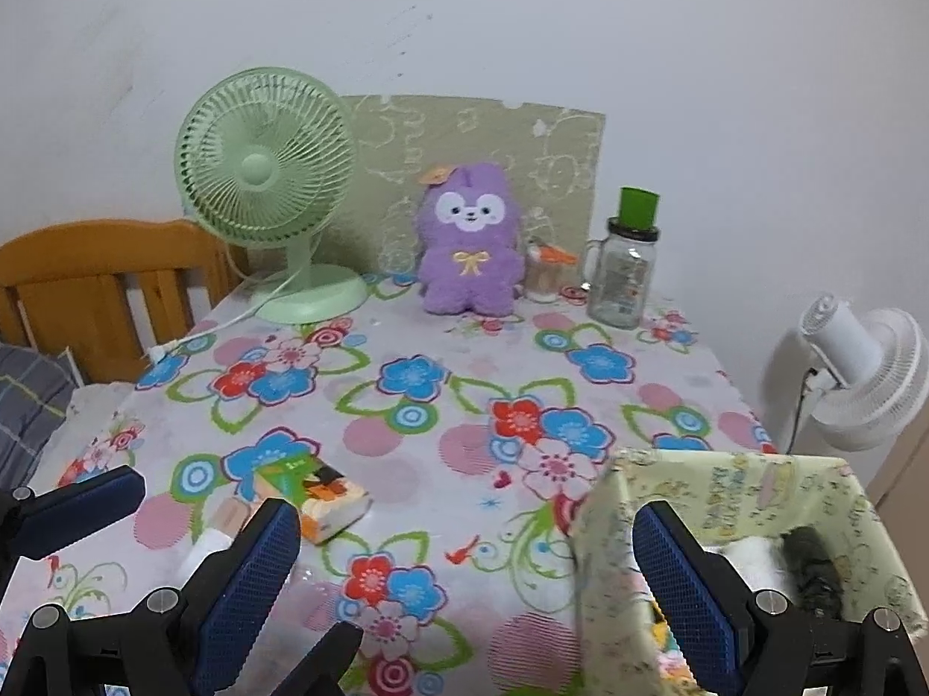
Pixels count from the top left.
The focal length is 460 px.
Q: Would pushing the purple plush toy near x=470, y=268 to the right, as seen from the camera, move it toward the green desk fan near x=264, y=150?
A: no
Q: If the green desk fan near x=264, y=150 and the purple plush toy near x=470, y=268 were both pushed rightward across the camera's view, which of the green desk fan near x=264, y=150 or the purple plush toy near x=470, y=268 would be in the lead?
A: the purple plush toy
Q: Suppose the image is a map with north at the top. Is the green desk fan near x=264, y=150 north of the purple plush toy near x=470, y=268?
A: yes
